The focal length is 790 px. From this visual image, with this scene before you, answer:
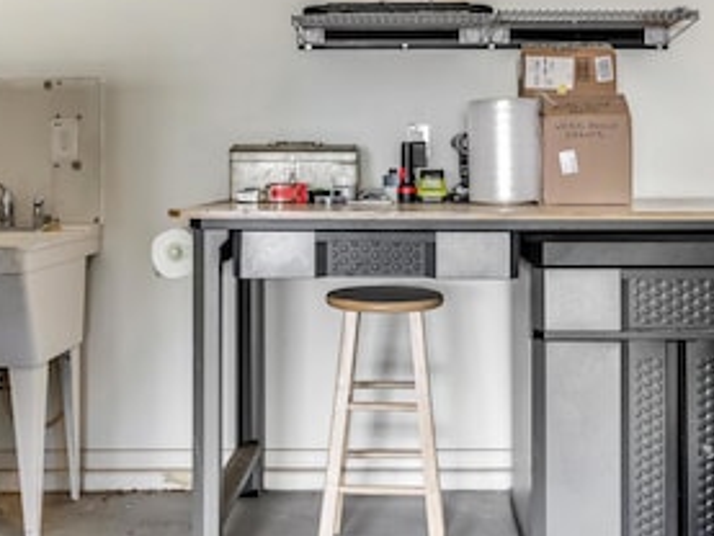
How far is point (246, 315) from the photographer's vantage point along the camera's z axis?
282 centimetres

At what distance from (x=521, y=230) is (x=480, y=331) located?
85 cm

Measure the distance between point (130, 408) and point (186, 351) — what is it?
0.28 m

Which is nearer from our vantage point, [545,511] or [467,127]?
[545,511]

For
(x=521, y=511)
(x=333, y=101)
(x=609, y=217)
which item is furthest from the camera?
(x=333, y=101)

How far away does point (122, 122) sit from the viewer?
2.98 meters

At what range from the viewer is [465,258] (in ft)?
6.82

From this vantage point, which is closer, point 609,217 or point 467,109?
point 609,217

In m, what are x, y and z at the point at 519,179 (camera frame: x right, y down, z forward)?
(0.51, -0.28, 2.38)

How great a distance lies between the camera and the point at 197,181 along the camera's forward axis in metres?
2.97

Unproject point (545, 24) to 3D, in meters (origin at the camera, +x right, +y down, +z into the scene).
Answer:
(0.64, -0.83, 2.55)

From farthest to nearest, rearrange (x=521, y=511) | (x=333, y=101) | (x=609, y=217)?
(x=333, y=101) → (x=521, y=511) → (x=609, y=217)

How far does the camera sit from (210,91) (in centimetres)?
291

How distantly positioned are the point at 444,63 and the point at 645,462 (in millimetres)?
1522

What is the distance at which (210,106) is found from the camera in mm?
2918

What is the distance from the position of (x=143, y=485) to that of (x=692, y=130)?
233cm

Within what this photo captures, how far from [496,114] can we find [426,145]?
17.5 inches

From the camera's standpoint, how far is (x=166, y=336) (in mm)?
3046

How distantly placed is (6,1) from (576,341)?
2362mm

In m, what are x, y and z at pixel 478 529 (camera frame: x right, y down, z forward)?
(0.39, 0.81, 2.53)

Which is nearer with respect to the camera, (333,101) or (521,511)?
(521,511)

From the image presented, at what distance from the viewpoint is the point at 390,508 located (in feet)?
8.96

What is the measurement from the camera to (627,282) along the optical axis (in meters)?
1.95
